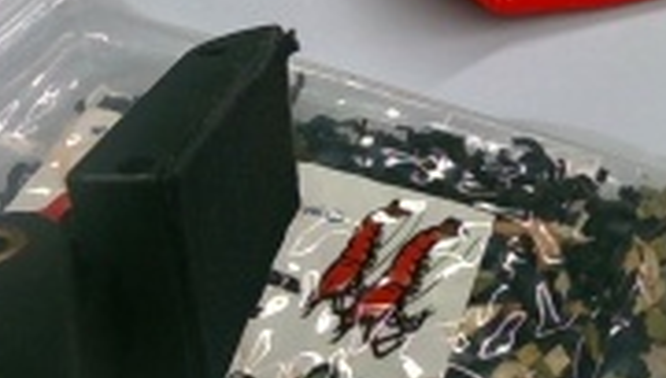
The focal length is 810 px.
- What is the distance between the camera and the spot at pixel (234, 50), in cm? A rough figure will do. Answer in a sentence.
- The spot at pixel (234, 50) appears at a camera distance of 10 centimetres.
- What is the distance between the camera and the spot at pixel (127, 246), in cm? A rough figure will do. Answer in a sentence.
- The spot at pixel (127, 246) appears at a camera distance of 8 centimetres.
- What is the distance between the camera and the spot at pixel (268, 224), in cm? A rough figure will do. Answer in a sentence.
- The spot at pixel (268, 224) appears at a camera distance of 10 centimetres.
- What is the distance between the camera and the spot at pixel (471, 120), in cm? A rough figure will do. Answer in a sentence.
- The spot at pixel (471, 120) appears at a camera distance of 24 centimetres.
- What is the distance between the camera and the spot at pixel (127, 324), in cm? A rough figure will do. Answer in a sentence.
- The spot at pixel (127, 324) appears at a camera distance of 8 centimetres.
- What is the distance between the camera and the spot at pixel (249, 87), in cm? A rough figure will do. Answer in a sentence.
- The spot at pixel (249, 87) appears at a camera distance of 9 centimetres.
